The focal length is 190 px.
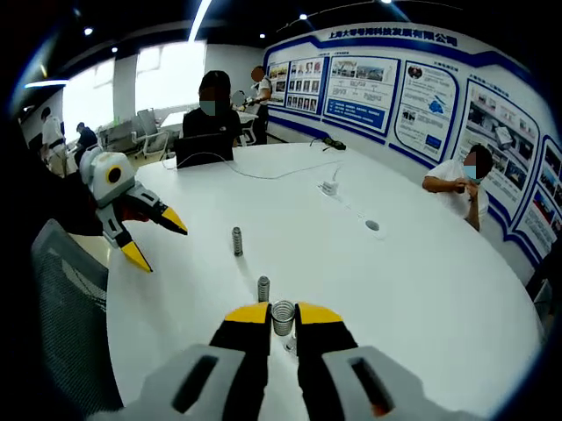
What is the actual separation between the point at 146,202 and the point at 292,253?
26.3 centimetres

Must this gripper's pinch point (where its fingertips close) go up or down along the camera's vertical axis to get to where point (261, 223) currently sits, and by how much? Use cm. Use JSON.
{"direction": "up", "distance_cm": 4.8}

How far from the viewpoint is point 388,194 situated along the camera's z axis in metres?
0.594

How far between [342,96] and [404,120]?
3.288ft

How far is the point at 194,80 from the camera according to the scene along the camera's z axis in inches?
118.75

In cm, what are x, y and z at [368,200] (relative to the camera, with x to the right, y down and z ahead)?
(26.3, -5.2, 53.2)

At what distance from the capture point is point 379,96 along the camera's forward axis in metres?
1.661

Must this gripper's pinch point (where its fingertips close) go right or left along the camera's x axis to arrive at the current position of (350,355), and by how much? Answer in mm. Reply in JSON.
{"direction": "right", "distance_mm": 20}

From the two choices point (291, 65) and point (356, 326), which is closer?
point (356, 326)

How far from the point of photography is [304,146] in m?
0.955

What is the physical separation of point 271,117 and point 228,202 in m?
4.091

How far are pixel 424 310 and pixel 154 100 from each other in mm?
4971

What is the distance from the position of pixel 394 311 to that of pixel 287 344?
0.186 metres

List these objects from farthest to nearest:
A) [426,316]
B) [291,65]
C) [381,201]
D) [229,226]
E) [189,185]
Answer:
1. [291,65]
2. [381,201]
3. [189,185]
4. [229,226]
5. [426,316]

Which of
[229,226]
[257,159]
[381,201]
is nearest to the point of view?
[229,226]

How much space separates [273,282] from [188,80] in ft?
15.480

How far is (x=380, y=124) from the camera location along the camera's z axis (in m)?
1.815

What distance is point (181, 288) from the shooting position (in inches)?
9.49

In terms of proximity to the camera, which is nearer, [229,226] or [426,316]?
[426,316]

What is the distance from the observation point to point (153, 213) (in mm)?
216

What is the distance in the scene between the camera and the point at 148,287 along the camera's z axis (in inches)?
8.92

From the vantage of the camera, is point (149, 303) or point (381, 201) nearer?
point (149, 303)

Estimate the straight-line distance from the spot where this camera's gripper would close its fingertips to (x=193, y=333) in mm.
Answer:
169

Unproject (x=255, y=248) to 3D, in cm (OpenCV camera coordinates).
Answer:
(-5.1, 5.8, 33.2)

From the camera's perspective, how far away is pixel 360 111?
6.526 ft

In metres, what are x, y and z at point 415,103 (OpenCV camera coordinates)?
(1.412, -1.212, 1.317)

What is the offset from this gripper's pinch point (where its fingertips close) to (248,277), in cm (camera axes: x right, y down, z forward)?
(-6.1, 3.5, 15.4)
